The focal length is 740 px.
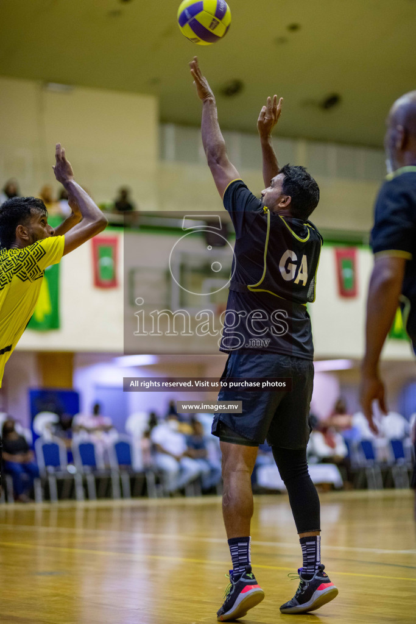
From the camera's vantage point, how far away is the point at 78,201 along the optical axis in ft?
12.5

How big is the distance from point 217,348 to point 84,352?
2847mm

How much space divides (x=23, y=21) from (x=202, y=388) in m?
10.0

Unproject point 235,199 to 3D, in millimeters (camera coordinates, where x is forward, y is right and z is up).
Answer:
(3322, 122, 502)

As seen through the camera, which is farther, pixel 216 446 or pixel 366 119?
pixel 366 119

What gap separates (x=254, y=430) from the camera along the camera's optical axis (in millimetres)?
3170

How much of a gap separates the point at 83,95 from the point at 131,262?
636 centimetres

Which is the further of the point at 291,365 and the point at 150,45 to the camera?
the point at 150,45

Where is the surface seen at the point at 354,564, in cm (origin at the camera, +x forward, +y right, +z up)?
(488, 96, -165)

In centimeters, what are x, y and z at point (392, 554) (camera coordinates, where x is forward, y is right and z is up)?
(536, 133, -175)

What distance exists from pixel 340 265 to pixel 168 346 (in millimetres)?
4618

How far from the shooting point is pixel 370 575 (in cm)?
435

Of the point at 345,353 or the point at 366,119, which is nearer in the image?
the point at 345,353

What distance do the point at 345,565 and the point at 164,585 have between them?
1.41 meters

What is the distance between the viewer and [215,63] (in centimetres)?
1869

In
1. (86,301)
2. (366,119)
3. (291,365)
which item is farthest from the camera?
(366,119)

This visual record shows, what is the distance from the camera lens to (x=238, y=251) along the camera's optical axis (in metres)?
3.42

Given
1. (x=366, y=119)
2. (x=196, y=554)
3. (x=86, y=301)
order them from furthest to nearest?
(x=366, y=119)
(x=86, y=301)
(x=196, y=554)

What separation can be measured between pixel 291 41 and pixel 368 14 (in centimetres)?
191

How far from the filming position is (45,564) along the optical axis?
4840 millimetres

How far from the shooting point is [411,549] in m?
5.65

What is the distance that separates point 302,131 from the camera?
22484 millimetres

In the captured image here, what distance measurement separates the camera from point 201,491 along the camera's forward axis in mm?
15141
